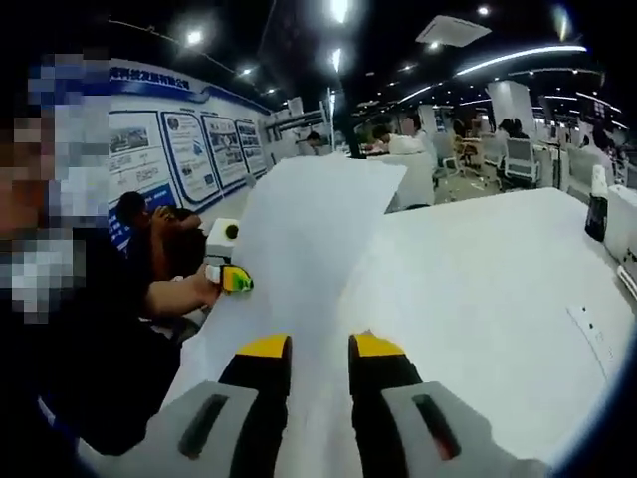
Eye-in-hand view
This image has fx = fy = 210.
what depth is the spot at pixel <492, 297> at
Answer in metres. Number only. 0.203
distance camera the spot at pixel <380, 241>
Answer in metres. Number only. 0.422
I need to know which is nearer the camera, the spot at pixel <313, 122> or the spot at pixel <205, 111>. spot at pixel <205, 111>
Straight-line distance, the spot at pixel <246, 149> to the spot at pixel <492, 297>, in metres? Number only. 3.862
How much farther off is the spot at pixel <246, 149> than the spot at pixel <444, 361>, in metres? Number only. 3.150
